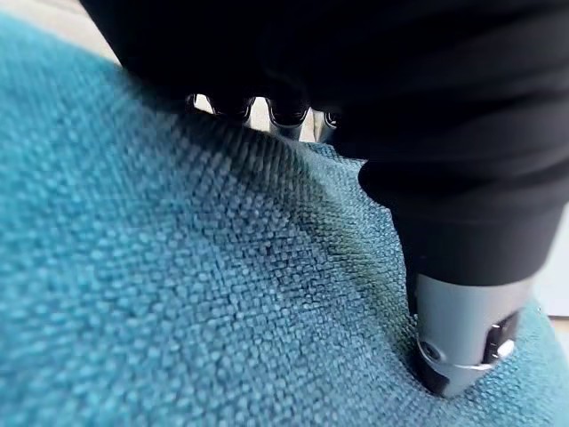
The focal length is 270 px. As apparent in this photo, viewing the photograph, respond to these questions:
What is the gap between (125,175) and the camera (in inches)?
3.12

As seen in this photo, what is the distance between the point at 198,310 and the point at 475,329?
0.076 m

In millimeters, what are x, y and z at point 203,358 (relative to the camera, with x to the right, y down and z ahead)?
(-22, 34, 68)

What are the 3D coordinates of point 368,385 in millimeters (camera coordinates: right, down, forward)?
(25, 53, 87)

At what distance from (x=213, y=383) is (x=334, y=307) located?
0.044 meters

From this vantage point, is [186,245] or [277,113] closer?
[186,245]

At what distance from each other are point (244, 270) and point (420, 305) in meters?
0.056

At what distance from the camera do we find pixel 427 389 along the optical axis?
8.9cm

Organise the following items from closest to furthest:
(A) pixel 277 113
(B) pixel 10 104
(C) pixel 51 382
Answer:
(C) pixel 51 382 < (B) pixel 10 104 < (A) pixel 277 113

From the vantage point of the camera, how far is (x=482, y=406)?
0.095m

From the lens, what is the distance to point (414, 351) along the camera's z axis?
0.312 ft

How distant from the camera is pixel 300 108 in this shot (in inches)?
4.80

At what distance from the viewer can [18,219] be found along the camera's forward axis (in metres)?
0.061

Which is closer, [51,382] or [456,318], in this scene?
[51,382]

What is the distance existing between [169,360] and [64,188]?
5.1 centimetres

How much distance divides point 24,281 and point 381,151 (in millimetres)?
85

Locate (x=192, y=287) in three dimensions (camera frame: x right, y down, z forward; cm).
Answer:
(-2.7, 1.8, 7.5)

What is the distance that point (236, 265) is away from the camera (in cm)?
8.5

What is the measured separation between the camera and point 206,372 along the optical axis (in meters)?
0.067

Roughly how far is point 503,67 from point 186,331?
0.085 m

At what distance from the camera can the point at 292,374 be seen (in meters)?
0.079

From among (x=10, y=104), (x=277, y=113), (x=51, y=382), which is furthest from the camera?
(x=277, y=113)
